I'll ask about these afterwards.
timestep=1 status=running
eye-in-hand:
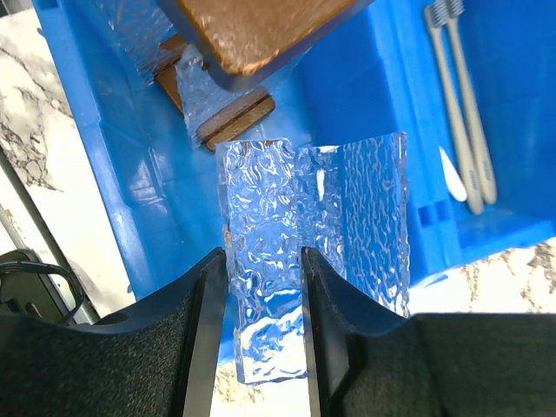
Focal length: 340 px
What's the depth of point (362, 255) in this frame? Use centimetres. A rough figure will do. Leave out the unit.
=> 17
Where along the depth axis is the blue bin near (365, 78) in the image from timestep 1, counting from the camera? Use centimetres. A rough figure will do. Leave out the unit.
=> 18
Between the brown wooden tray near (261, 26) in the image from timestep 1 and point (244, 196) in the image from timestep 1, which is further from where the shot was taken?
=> point (244, 196) in the image from timestep 1
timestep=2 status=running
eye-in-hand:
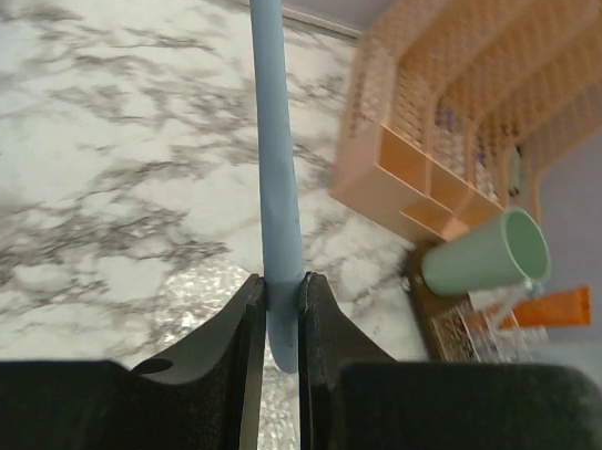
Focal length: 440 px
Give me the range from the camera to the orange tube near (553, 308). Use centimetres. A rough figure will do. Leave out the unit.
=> 47
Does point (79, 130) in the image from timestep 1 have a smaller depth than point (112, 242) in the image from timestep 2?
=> yep
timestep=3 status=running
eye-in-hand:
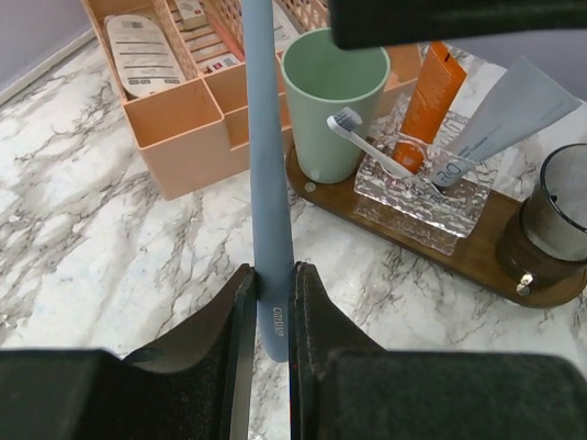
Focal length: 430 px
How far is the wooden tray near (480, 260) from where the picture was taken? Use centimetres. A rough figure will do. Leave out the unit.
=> 39
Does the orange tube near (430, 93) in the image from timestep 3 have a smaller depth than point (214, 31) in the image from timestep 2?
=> yep
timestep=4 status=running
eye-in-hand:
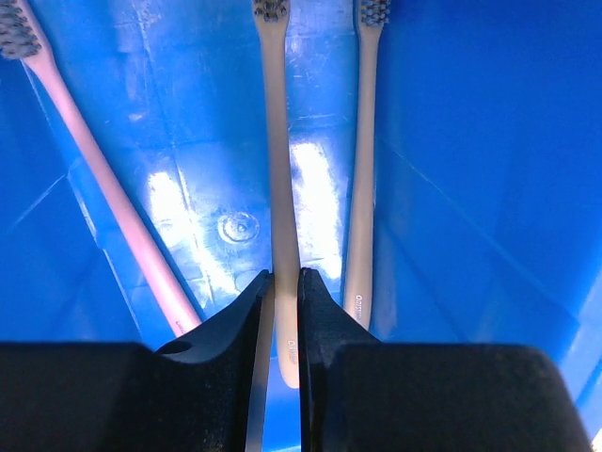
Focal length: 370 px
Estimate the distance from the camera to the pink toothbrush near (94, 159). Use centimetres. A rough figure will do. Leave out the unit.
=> 14
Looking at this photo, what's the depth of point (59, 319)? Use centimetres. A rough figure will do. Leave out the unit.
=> 13
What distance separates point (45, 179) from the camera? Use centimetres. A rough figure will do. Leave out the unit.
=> 13
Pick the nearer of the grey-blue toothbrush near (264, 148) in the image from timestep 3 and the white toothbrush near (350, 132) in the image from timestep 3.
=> grey-blue toothbrush
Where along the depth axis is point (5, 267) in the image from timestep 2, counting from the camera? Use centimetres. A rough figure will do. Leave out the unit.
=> 33
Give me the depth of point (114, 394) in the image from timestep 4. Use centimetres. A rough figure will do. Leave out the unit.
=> 3
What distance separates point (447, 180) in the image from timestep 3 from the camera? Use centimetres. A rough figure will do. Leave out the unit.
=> 34
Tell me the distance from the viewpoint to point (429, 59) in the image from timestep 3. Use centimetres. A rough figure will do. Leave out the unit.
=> 32
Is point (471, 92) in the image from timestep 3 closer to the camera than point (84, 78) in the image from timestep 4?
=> nope
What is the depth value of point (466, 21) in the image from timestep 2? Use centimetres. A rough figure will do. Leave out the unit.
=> 64
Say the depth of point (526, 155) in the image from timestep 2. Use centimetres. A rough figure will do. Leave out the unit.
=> 73
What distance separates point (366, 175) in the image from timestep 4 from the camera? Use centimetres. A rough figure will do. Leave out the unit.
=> 16
